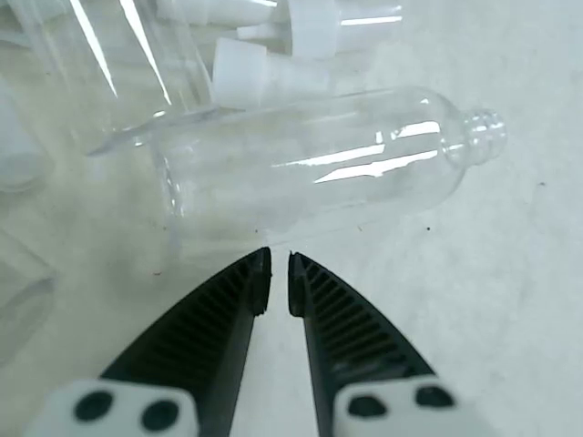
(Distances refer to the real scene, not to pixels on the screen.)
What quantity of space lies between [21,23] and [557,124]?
0.228 m

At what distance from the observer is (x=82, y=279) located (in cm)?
14.4

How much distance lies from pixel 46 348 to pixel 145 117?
0.088m

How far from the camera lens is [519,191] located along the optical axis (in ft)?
0.604

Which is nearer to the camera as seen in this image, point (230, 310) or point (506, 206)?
point (230, 310)

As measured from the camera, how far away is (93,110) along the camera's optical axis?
0.507ft

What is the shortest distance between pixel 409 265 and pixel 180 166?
0.100 metres

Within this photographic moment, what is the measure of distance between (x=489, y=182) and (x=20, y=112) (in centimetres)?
18.8

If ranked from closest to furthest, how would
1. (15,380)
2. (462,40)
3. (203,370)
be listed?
(203,370) → (15,380) → (462,40)

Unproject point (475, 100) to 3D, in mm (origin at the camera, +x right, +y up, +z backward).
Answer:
(78, 52, -183)

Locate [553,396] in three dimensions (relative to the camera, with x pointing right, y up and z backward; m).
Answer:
(0.110, -0.077, -0.178)

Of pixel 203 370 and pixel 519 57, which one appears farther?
pixel 519 57

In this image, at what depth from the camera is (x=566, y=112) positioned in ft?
0.636

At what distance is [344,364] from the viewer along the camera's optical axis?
0.089m

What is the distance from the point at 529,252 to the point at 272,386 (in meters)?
0.126

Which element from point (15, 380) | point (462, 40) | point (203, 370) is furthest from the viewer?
point (462, 40)

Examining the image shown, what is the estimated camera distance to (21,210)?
0.472ft

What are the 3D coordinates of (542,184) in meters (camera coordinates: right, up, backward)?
(0.110, 0.016, -0.187)

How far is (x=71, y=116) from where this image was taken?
15.4cm

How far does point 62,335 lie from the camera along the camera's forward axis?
0.139 metres

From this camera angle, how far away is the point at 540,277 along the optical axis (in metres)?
0.185

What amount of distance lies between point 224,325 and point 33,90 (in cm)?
11.7

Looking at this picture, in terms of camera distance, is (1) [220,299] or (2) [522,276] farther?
(2) [522,276]
